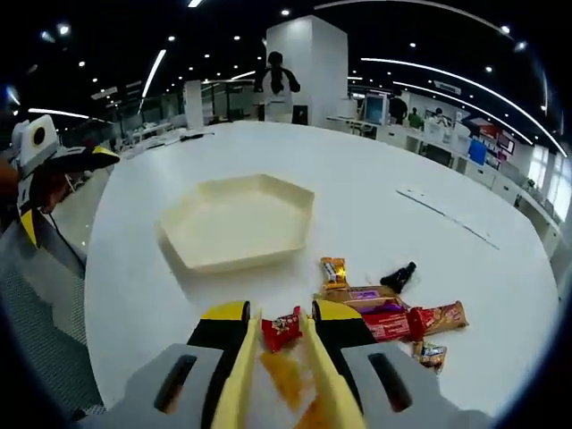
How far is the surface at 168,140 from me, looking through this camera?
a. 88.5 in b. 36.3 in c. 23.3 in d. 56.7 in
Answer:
b
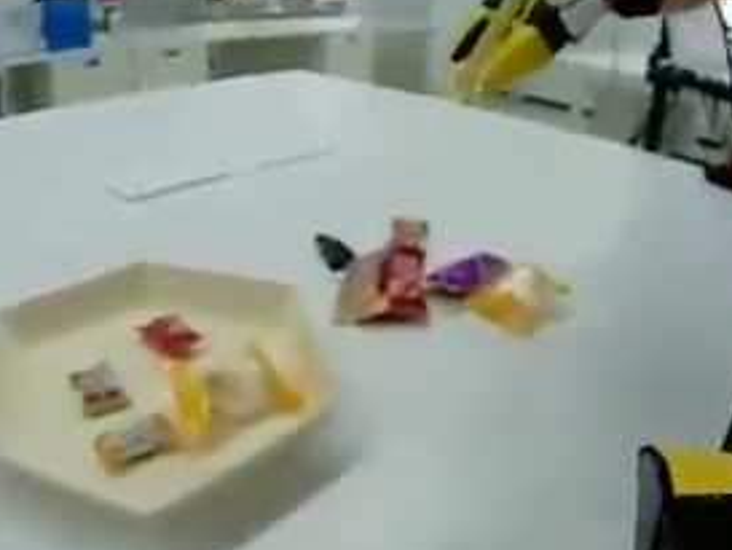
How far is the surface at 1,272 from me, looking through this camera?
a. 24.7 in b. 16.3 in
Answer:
b
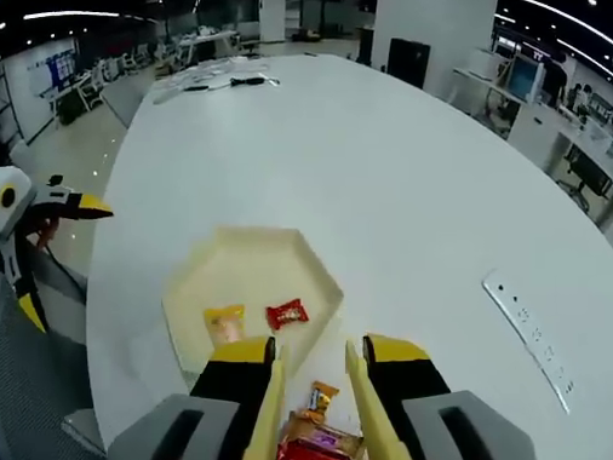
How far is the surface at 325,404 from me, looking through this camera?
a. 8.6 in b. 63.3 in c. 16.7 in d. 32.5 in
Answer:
a
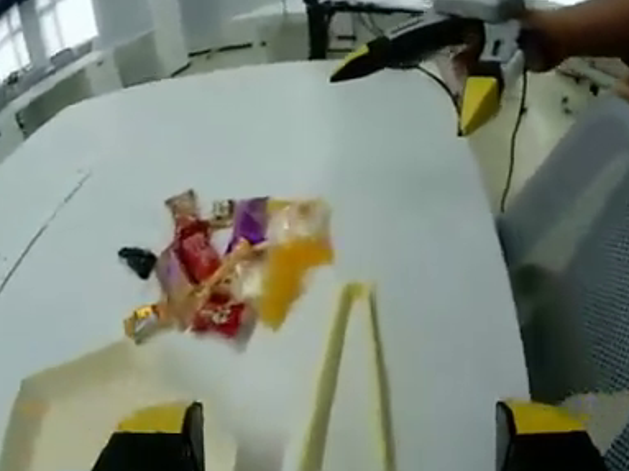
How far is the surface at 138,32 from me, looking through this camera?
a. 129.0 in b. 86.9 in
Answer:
a
